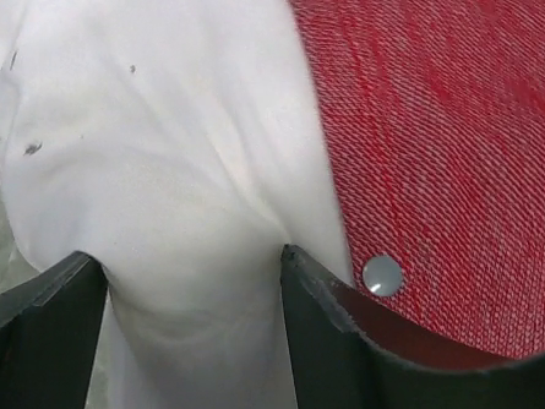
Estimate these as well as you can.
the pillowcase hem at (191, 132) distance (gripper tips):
0.037 meters
